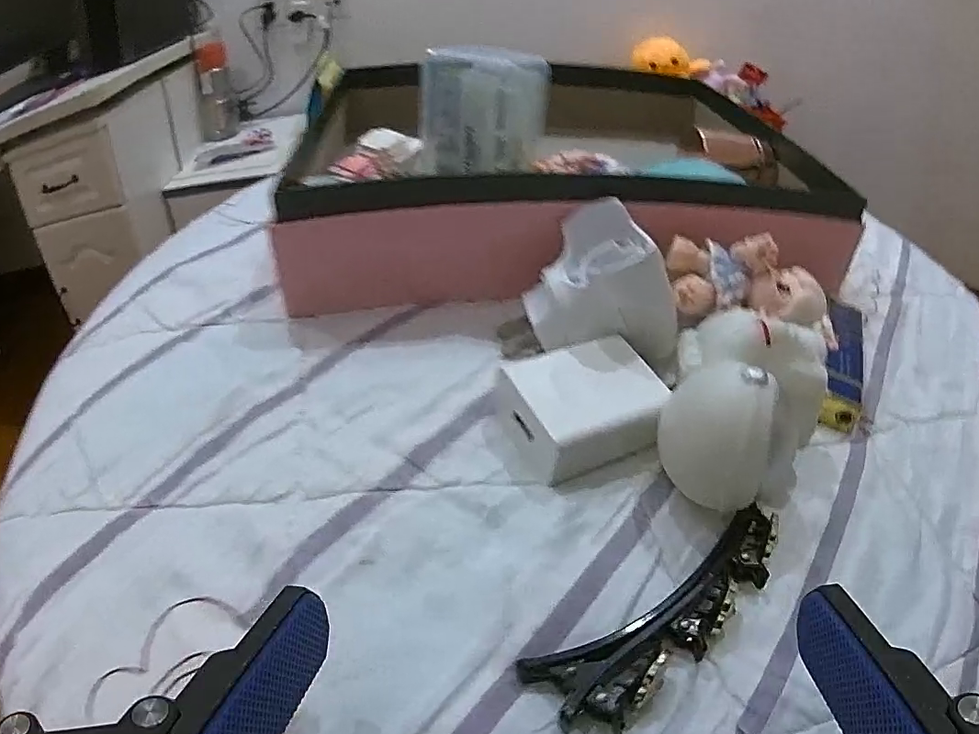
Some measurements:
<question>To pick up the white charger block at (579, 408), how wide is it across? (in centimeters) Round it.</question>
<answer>5 cm.</answer>
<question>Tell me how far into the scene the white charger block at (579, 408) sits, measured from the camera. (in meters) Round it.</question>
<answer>0.18 m.</answer>
